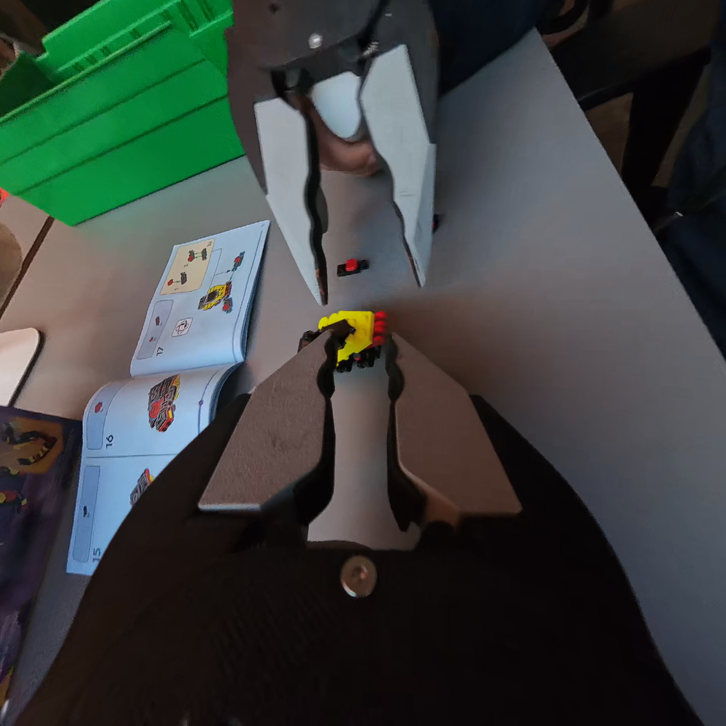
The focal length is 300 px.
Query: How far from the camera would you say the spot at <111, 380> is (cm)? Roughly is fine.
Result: I'd say 24 cm.
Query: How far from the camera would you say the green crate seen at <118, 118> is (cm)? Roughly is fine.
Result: I'd say 28 cm.
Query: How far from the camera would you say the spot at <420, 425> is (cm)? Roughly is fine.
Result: I'd say 8 cm.
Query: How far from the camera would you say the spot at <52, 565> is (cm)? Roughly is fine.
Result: I'd say 19 cm.
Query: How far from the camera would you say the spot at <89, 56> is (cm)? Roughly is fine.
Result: I'd say 37 cm.
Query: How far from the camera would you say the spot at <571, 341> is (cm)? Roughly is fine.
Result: I'd say 15 cm.
